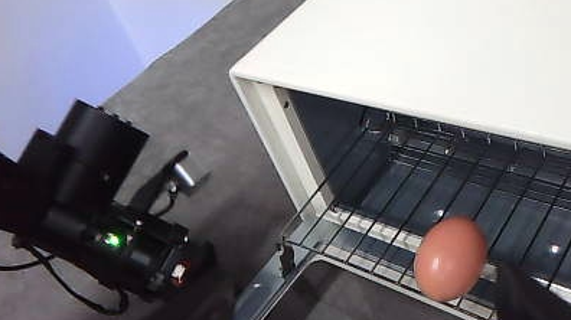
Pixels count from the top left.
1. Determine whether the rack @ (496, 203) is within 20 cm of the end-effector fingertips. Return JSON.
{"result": false}
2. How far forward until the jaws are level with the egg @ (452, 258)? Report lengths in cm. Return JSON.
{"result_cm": 27.4}
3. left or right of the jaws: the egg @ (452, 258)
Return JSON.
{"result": "right"}
